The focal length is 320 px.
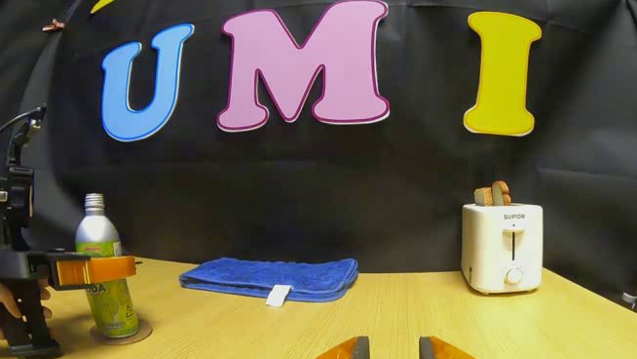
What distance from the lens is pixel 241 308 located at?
0.484 meters

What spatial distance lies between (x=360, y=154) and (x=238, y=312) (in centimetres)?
42.5

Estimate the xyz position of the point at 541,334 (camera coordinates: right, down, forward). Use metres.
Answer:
(0.262, 0.215, 0.265)

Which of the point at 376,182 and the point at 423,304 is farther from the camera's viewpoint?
the point at 376,182

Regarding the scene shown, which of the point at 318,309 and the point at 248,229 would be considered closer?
the point at 318,309

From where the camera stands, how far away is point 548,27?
477 mm

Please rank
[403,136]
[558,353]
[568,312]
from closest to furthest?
1. [558,353]
2. [568,312]
3. [403,136]

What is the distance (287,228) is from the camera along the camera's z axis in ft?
2.357

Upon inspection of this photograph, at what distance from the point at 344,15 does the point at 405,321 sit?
2.226 ft

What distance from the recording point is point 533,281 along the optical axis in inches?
15.96

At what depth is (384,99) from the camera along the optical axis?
24.43 inches

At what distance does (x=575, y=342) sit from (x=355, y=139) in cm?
57.0

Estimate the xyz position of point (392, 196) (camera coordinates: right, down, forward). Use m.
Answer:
(0.158, 0.041, 0.660)

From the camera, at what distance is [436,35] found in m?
0.564

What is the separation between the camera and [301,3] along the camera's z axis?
619 millimetres

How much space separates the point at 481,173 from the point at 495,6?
44.2 cm

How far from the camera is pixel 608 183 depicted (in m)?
0.452

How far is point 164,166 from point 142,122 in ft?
0.476

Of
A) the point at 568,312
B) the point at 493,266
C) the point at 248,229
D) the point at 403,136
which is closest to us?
the point at 568,312

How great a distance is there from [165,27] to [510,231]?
95.1 cm

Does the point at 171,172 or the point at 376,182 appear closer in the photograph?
the point at 376,182

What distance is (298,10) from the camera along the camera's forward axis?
622 millimetres

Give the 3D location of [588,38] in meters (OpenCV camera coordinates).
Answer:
(0.573, -0.397, 0.439)
